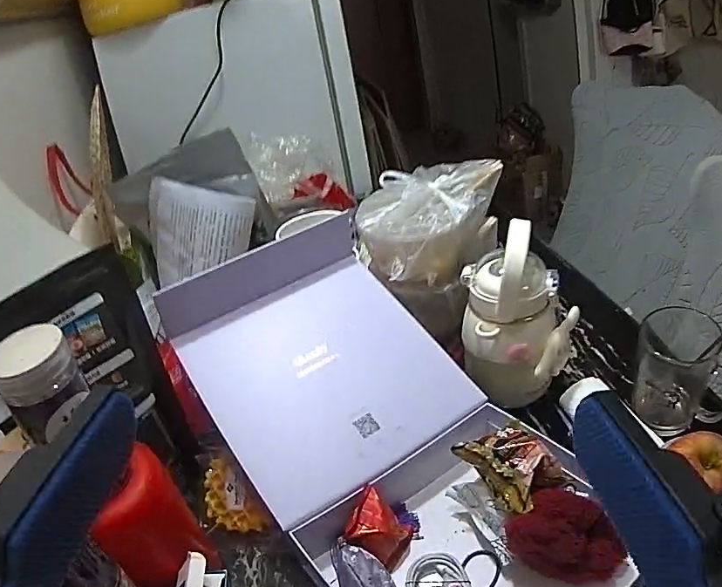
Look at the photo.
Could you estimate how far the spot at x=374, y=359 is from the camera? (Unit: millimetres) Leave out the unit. 510
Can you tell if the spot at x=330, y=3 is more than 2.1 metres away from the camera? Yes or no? no
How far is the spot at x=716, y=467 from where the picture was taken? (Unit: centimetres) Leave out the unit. 33.7
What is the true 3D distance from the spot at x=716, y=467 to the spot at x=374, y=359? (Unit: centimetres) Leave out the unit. 32.5
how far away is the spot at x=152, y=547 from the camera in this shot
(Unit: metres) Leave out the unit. 0.339
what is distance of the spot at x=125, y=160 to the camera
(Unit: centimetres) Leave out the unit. 100.2
